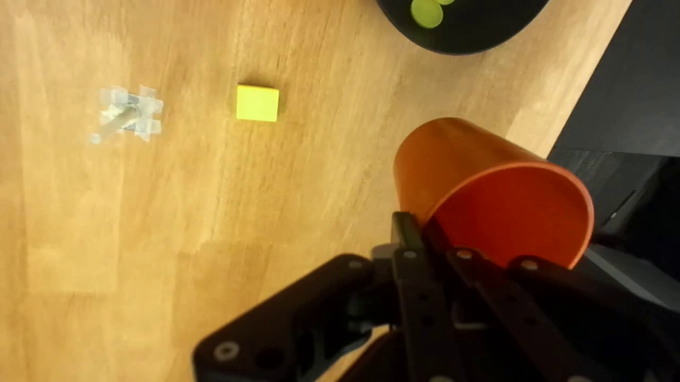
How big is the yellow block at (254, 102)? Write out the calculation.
Actual size ≈ 3.3 cm
Edge pixels: (237, 101), (277, 104)
Apparent size = sqrt((277 - 237)^2 + (104 - 101)^2) = 40 px
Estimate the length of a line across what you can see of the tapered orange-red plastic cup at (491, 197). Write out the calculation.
Actual size ≈ 9.8 cm
Edge pixels: (397, 151), (586, 245)
Apparent size = sqrt((586 - 397)^2 + (245 - 151)^2) = 211 px
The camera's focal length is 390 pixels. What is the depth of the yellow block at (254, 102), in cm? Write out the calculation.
Depth = focal length * actual size / apparent size = 390 * 3.3 / 40 = 32.2 cm
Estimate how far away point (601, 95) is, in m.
0.76
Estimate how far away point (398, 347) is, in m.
0.09
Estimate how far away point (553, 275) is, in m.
0.12
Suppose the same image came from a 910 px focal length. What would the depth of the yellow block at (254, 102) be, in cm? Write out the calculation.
Depth = focal length * actual size / apparent size = 910 * 3.3 / 40 = 75.1 cm
